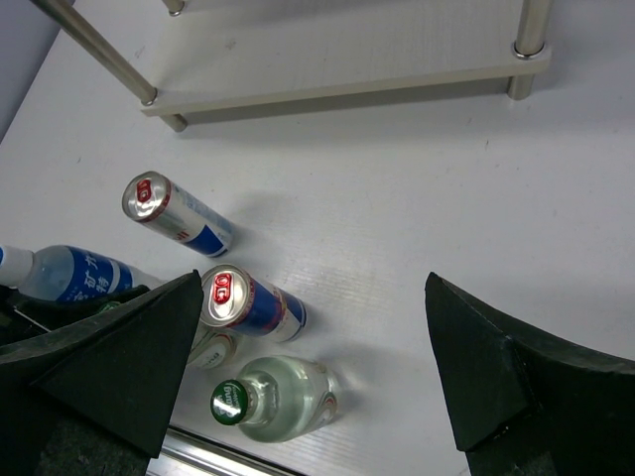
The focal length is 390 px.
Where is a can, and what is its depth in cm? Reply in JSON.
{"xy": [155, 202], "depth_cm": 36.8}
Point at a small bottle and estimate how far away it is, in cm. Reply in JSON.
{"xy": [281, 399], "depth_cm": 27.3}
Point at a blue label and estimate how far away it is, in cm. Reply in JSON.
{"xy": [93, 273], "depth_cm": 31.9}
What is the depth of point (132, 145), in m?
0.601
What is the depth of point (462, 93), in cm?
45.7
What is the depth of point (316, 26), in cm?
47.6
